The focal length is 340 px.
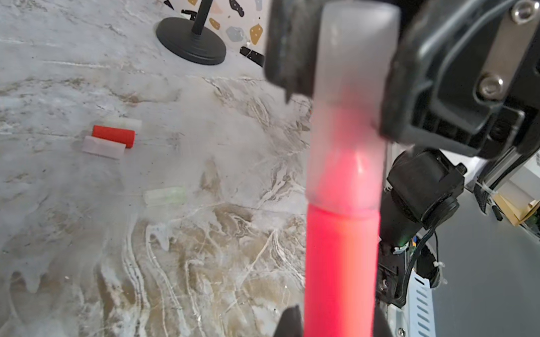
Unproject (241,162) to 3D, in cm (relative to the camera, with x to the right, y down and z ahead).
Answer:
(-3.2, -0.9, 46.9)

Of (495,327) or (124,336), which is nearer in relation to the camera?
(124,336)

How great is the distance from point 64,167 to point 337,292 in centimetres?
35.7

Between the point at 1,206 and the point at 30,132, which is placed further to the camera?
the point at 30,132

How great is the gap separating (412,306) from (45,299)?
367mm

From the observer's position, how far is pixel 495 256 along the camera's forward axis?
567 millimetres

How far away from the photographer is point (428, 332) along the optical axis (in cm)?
39.9

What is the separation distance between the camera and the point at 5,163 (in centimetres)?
34.8

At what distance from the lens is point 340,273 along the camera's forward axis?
0.240 ft

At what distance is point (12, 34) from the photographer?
45.8 centimetres

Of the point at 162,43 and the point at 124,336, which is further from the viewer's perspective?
the point at 162,43

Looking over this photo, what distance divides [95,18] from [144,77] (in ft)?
0.432

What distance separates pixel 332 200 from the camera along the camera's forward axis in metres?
0.071

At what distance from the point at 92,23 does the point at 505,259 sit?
779 mm

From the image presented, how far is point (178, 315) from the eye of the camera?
31.5cm

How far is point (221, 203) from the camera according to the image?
411 mm

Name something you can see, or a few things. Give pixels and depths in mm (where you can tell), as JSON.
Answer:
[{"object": "pale green cap", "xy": [165, 193], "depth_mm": 390}, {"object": "bright pink marker pen", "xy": [340, 288], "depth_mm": 73}, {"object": "short red-orange cap", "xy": [113, 135], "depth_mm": 397}, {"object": "frosted translucent pen cap", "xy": [354, 111]}, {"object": "black stand", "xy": [193, 42], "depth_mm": 598}]

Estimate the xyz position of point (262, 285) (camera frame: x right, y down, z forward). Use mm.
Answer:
(-3, 108, 361)
